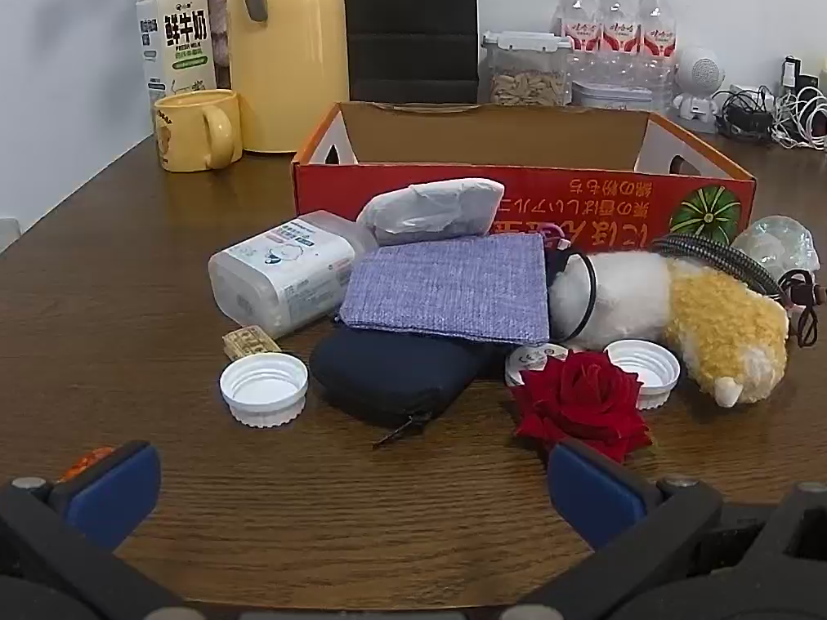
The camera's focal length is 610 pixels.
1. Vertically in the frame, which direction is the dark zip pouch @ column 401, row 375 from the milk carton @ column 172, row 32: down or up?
Down.
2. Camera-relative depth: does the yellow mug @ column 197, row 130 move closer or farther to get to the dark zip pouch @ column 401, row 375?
Closer.
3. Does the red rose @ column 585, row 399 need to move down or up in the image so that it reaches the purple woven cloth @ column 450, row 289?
Up.
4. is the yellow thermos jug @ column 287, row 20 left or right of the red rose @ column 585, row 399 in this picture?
Left.
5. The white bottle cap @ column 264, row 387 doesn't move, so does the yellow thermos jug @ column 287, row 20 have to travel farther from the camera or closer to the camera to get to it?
Closer.
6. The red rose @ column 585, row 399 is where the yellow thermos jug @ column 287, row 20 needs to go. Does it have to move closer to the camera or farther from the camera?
Closer.
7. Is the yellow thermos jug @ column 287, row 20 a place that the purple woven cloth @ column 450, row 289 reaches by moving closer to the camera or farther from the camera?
Farther.
